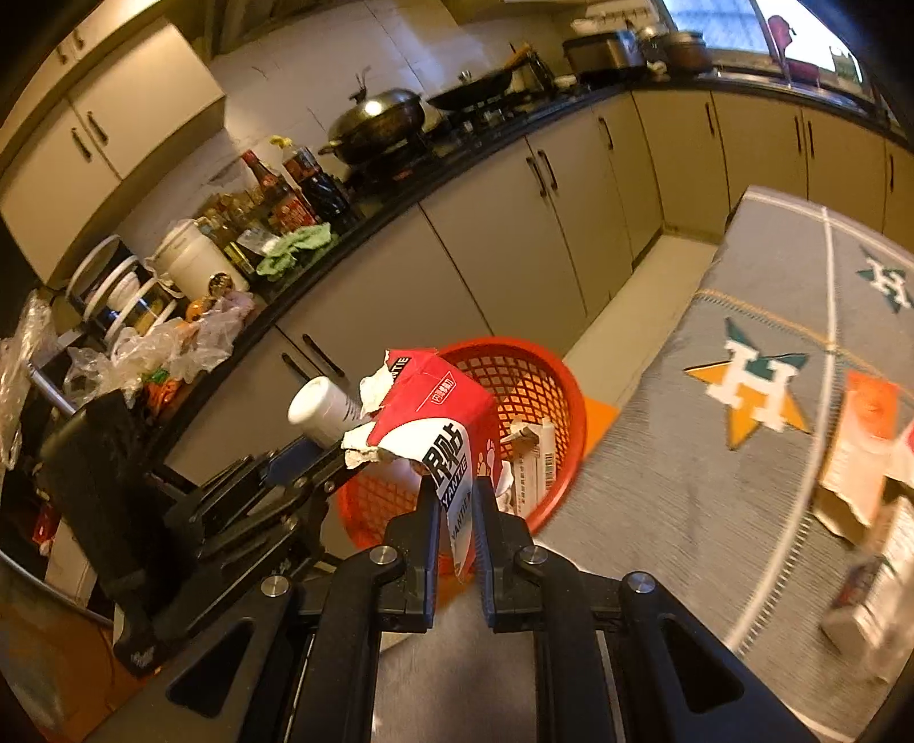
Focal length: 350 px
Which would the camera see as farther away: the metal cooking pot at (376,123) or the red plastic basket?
the metal cooking pot
